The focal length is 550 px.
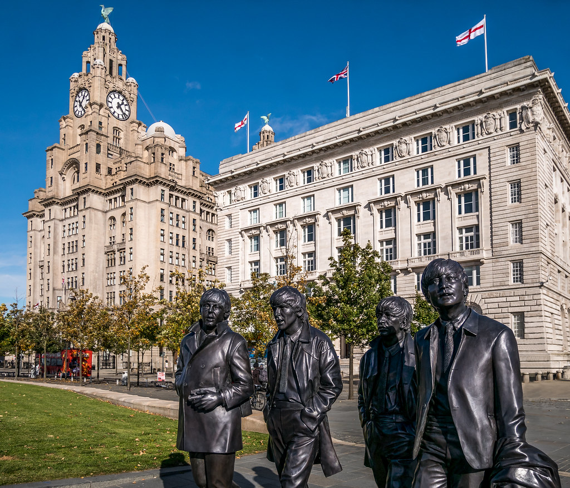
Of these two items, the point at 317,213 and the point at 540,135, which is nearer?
the point at 540,135

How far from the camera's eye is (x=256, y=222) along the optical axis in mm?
60594

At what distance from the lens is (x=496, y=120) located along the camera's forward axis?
44.0 metres

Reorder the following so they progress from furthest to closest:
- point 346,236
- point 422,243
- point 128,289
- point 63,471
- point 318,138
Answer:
point 318,138, point 422,243, point 128,289, point 346,236, point 63,471

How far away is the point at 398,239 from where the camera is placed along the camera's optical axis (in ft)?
161

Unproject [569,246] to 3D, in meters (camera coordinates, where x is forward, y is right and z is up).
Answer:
(50.97, 26.21, -0.21)

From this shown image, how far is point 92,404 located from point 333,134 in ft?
136

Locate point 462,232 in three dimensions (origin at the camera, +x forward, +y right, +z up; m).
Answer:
(45.47, 14.63, 0.96)

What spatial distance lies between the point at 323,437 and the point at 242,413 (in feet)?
3.00

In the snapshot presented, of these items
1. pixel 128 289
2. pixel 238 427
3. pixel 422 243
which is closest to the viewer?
pixel 238 427

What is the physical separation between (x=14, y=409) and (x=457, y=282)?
1745 cm

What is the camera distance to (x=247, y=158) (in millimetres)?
63875

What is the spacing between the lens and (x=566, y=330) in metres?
47.3

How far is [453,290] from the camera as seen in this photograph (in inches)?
151

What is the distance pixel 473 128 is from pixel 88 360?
123ft

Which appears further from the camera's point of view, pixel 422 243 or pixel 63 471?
pixel 422 243

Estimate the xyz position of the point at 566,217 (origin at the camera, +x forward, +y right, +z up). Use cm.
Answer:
(5091, 2597, 241)

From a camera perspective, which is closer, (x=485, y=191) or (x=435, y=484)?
(x=435, y=484)

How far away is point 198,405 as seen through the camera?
5.76 meters

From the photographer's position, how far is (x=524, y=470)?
3164 mm

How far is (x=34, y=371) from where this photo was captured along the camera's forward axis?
158 ft

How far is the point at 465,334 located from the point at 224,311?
307 cm

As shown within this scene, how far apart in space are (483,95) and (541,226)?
11259 millimetres
